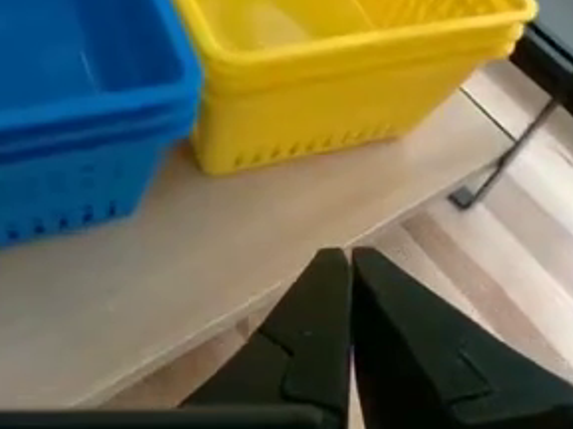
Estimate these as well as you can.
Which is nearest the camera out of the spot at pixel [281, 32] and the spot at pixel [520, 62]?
The spot at pixel [281, 32]
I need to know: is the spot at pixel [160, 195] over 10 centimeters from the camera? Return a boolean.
True
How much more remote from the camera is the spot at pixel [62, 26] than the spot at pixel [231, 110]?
5.2 centimeters
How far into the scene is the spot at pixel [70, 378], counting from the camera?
18.3 centimeters
